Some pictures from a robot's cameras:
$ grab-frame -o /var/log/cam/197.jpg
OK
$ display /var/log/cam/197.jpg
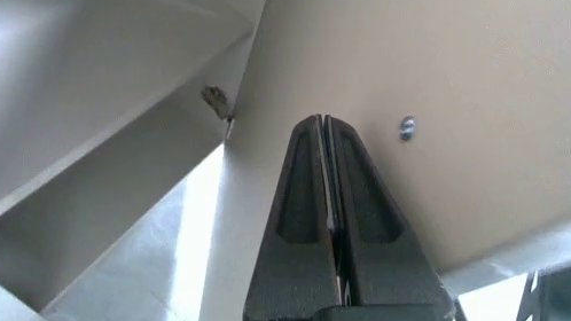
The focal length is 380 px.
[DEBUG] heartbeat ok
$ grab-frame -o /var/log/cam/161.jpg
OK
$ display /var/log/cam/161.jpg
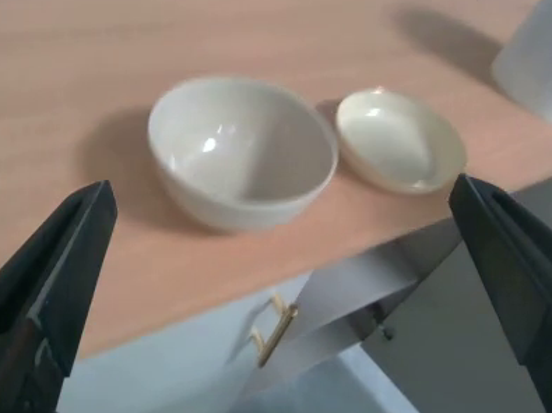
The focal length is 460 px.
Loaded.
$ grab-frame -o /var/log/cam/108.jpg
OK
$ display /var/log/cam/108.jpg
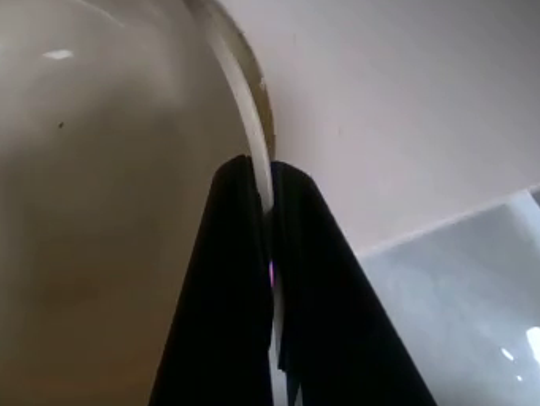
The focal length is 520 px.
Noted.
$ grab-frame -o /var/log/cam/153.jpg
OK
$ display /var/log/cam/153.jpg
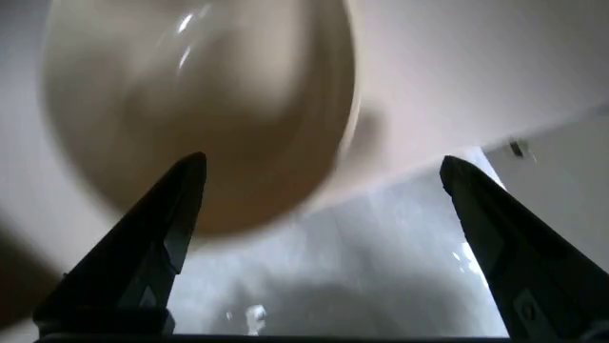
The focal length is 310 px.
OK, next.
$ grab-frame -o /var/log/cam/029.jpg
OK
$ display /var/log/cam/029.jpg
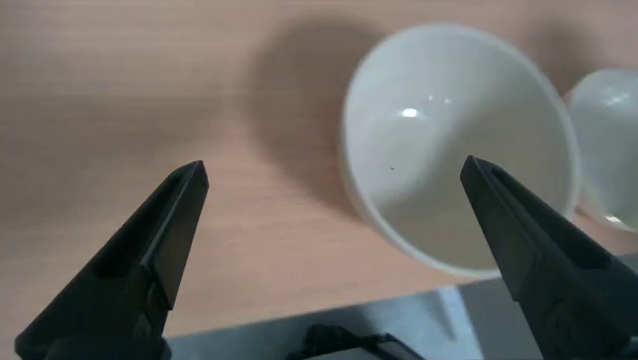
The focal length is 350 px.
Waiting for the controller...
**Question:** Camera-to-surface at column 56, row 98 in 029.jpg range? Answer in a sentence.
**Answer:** I'd estimate 20.7cm.

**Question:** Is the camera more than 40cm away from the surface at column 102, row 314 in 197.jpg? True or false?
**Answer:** true

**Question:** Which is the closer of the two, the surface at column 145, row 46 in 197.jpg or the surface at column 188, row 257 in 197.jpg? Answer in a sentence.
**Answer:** The closer one is the surface at column 145, row 46 in 197.jpg.

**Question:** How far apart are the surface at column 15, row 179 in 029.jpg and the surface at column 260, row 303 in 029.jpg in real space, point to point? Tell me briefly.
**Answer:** ~16.3cm

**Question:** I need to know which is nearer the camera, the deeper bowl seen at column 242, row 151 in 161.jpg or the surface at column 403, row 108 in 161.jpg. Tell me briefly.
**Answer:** The deeper bowl seen at column 242, row 151 in 161.jpg.

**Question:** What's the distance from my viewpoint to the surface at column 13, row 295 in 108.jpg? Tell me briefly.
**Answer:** 17.2cm.

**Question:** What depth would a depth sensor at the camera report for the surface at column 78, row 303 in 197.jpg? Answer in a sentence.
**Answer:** Its depth is about 65.9cm.

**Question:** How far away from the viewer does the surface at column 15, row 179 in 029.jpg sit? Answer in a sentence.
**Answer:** That's 19.6cm.

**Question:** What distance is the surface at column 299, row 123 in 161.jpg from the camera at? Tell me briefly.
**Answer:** Roughly 40.2cm from the viewpoint.

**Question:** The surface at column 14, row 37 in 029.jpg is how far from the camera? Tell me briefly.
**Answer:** Estimated at 20.7cm.

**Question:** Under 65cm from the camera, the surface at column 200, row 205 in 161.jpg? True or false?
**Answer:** true

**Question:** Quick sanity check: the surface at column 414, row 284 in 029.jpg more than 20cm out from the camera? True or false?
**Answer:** true

